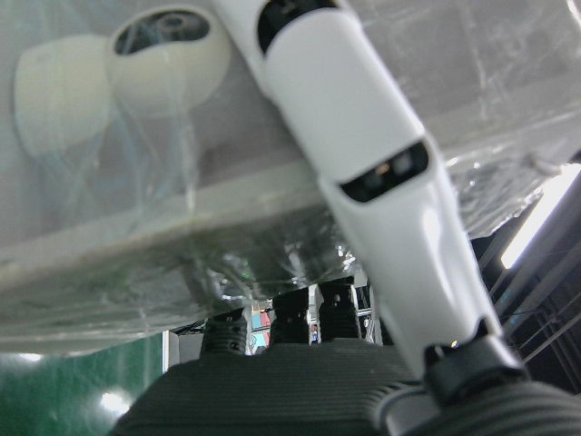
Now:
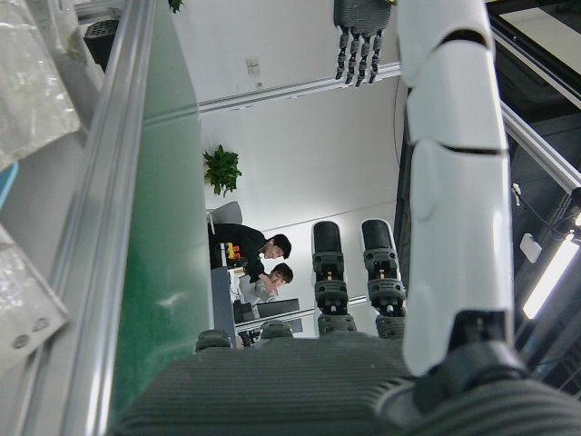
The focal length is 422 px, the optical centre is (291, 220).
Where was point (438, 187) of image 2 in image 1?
moved
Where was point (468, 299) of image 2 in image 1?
moved
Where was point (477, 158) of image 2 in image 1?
moved
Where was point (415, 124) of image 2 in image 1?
moved
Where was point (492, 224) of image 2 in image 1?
moved
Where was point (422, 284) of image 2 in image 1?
on the gripper
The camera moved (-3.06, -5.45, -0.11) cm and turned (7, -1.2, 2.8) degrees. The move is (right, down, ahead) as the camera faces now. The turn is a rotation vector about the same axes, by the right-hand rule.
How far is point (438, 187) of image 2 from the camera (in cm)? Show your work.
Match in image 1: it moved, so can't triangulate
Depth by eye: about 9.1 cm
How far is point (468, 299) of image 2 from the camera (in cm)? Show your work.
Match in image 1: it moved, so can't triangulate
Depth by eye: about 8.5 cm
